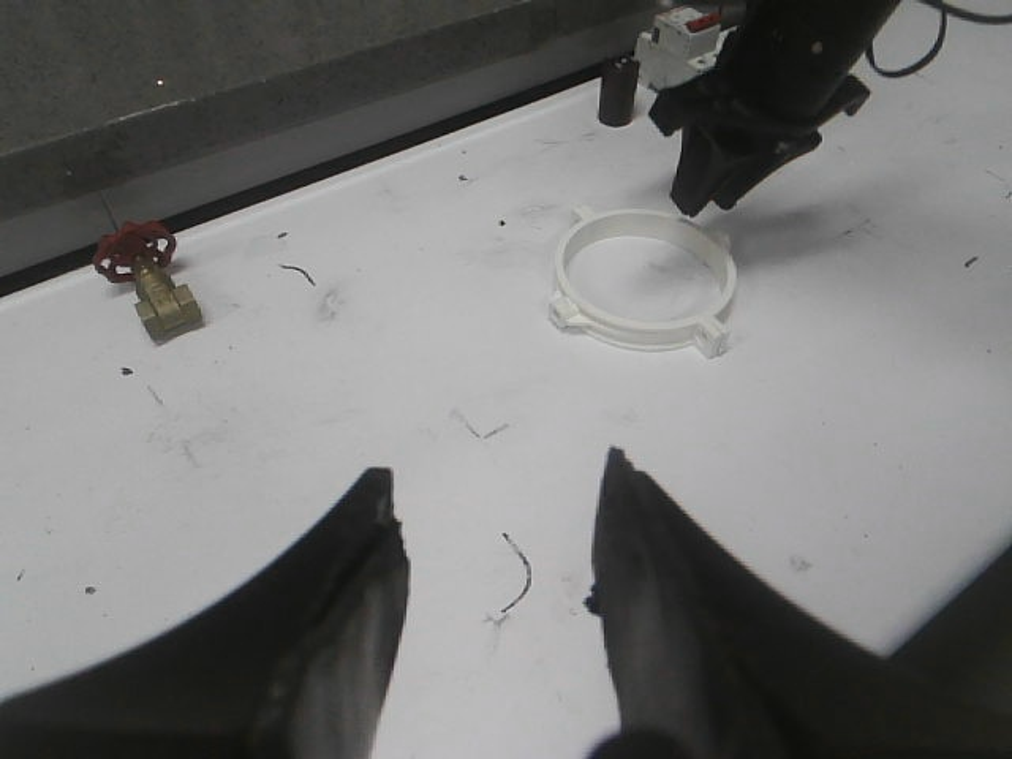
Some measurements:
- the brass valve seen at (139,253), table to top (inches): 1.7
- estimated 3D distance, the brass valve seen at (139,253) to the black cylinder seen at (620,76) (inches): 15.3
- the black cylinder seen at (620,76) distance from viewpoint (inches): 24.9
